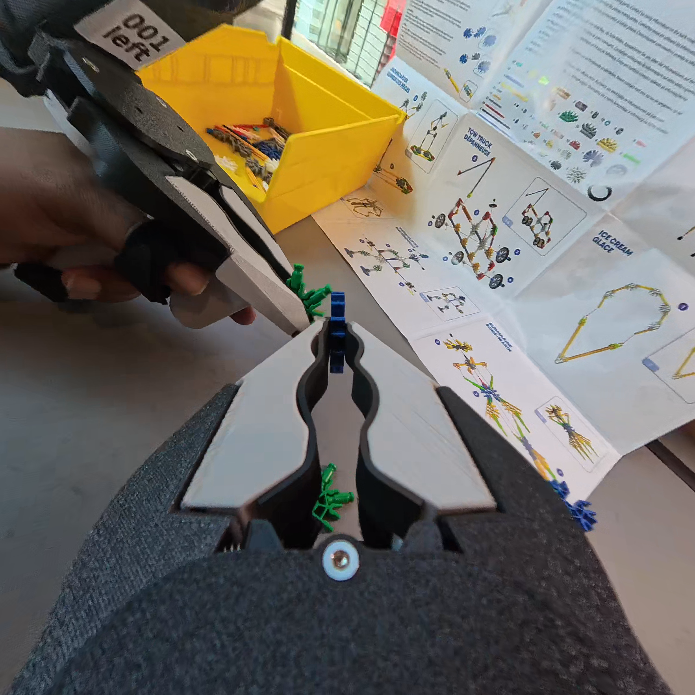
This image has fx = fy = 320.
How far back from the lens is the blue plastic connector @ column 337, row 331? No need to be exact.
0.14 metres
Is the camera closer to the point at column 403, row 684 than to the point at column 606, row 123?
yes
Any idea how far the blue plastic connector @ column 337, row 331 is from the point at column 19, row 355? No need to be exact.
0.18 metres
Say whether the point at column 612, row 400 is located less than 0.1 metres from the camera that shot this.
no
